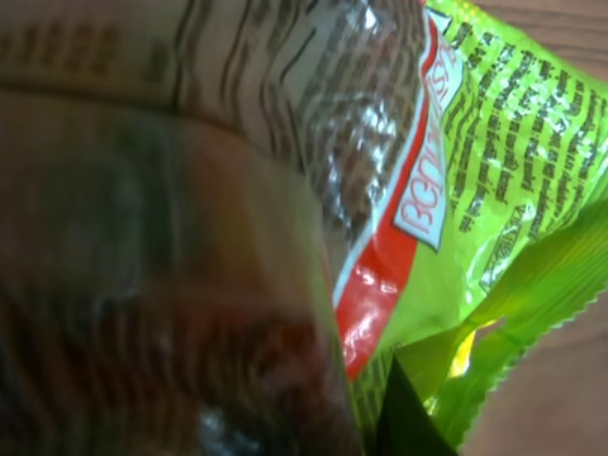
The z-distance from the camera to the point at (397, 407) is 6.8 cm.
Looking through the camera, the point at (394, 416) is about 6.6 cm away.
Relative to the camera, the point at (552, 346) sits at a depth of 27.7 cm.
The range from the camera to the point at (601, 51) is 20.8 cm.
The distance from the point at (394, 416) to the point at (552, 346) is 27.0 cm.
The actual distance between the point at (397, 407) and the point at (601, 51) is close to 23.4 cm.
